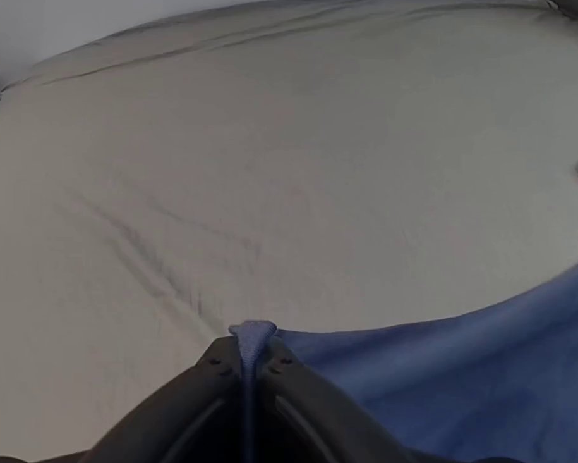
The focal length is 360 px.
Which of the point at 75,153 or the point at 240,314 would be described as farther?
the point at 75,153

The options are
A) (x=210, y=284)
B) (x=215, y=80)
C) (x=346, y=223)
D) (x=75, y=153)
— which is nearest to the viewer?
(x=210, y=284)

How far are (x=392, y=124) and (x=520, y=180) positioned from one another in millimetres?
180

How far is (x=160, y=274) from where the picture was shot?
308 millimetres

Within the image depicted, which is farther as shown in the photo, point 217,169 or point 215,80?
point 215,80

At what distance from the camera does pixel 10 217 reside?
1.224ft

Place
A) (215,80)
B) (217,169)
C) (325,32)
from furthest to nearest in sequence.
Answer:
(325,32) > (215,80) > (217,169)

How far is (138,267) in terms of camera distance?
315 millimetres

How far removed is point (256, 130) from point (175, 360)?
317 millimetres

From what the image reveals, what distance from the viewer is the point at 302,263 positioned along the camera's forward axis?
309 millimetres

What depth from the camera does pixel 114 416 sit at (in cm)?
21.9

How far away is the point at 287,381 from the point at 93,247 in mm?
316

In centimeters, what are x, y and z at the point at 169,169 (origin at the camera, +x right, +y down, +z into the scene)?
(-14.5, -7.5, 41.6)

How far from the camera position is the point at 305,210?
35.3 cm

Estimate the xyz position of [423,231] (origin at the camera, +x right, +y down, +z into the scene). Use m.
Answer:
(0.125, 0.002, 0.322)

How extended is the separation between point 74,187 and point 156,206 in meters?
0.141

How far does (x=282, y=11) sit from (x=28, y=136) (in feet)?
2.437

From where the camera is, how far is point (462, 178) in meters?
0.369

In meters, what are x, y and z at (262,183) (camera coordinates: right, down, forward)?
(-0.028, -0.052, 0.386)

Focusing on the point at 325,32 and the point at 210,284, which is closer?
the point at 210,284

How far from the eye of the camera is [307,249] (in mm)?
320

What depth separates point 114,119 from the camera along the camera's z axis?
0.528 meters

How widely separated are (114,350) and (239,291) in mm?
113
